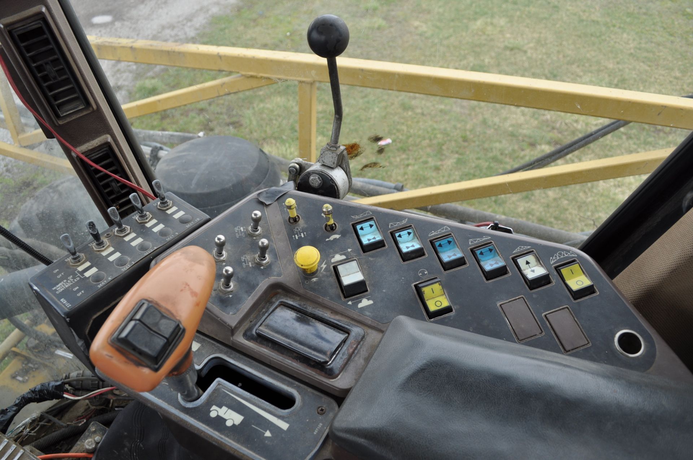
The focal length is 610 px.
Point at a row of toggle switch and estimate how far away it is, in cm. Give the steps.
Pixel: (118, 224)
Edges: (69, 252), (165, 197)
Size in pixels = sqrt((165 - 69)^2 + (252 - 197)^2) = 111 px
Real size ≈ 11.8 cm
Depth = focal length * real size / size in pixels = 610 * 11.8 / 111 = 64.8 cm
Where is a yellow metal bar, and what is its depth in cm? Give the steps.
Pixel: (524, 181)
Edges: (358, 200), (671, 150)
Size in pixels = sqrt((671 - 358)^2 + (200 - 150)^2) = 317 px
Real size ≈ 58.8 cm
Depth = focal length * real size / size in pixels = 610 * 58.8 / 317 = 113.1 cm
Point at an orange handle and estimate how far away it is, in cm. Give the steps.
Pixel: (173, 301)
Edges: (112, 380), (206, 251)
Size in pixels = sqrt((206 - 112)^2 + (380 - 251)^2) = 160 px
Real size ≈ 12.1 cm
Depth = focal length * real size / size in pixels = 610 * 12.1 / 160 = 46.1 cm
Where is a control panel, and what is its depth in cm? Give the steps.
Pixel: (395, 274)
Edges: (159, 256), (637, 315)
Size in pixels = sqrt((637 - 159)^2 + (315 - 256)^2) = 482 px
Real size ≈ 47.8 cm
Depth = focal length * real size / size in pixels = 610 * 47.8 / 482 = 60.5 cm
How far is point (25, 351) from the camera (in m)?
0.862
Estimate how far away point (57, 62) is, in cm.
68.7
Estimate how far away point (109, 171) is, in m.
0.770
